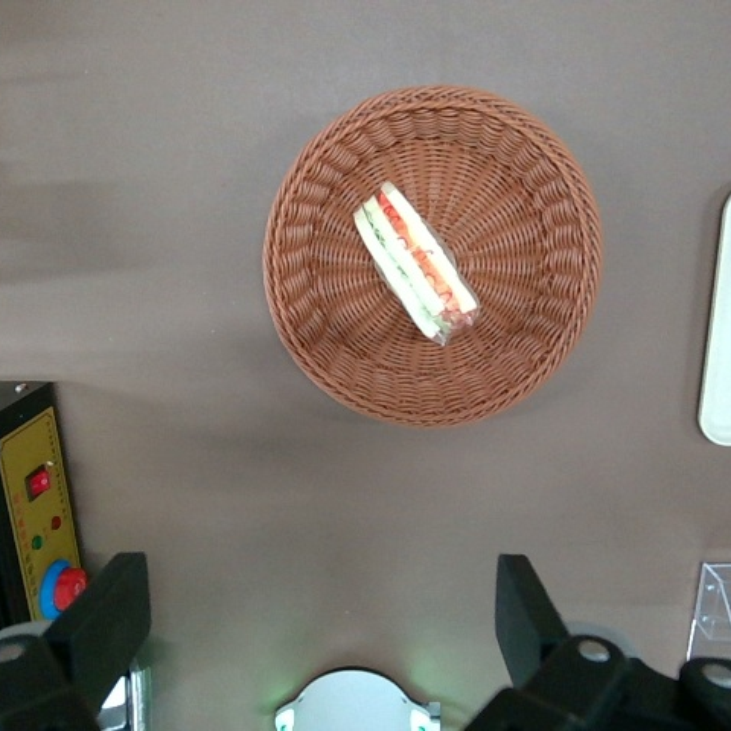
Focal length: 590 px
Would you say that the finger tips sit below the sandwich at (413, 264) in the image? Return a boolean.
True.
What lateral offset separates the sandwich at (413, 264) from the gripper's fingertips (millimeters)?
Right 48 mm.
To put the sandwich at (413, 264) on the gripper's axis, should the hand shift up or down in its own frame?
Up.
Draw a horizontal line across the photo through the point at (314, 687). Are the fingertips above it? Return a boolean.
True.
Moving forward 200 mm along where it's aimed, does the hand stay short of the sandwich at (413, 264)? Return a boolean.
True
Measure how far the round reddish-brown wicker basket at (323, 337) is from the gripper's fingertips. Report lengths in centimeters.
41.2 cm.
